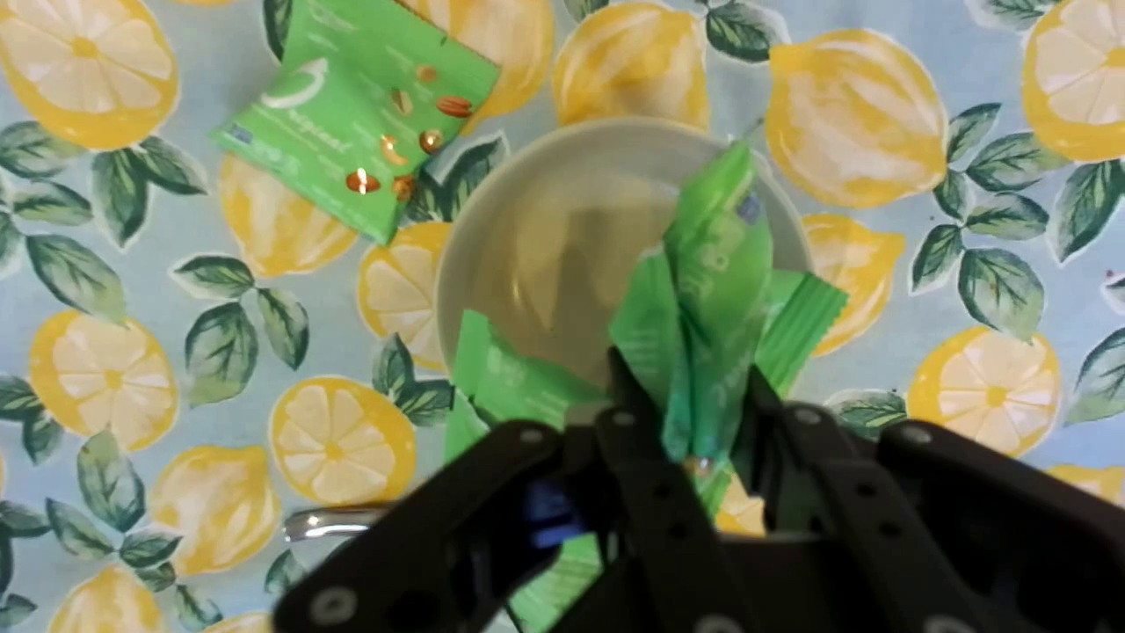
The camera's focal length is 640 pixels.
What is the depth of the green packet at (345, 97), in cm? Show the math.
True size ≈ 7.3 cm
Endpoints: (283, 59), (434, 152)
Size in pixels = sqrt((434 - 283)^2 + (152 - 59)^2) = 177 px
Depth = focal length * true size / size in pixels = 640 * 7.3 / 177 = 26.4 cm
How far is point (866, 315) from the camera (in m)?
0.308
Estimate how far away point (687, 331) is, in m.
0.147
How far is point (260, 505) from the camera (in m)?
0.349
